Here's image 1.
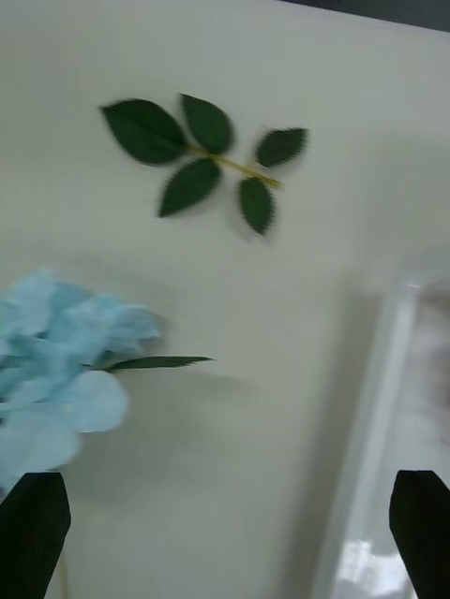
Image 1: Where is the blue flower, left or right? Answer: left
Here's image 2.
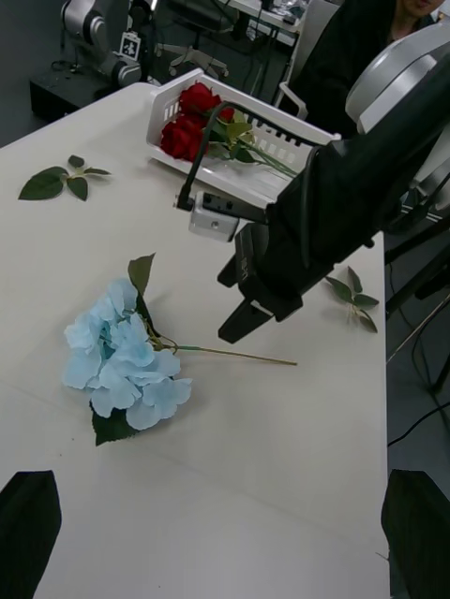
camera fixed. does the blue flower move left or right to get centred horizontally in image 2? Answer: right
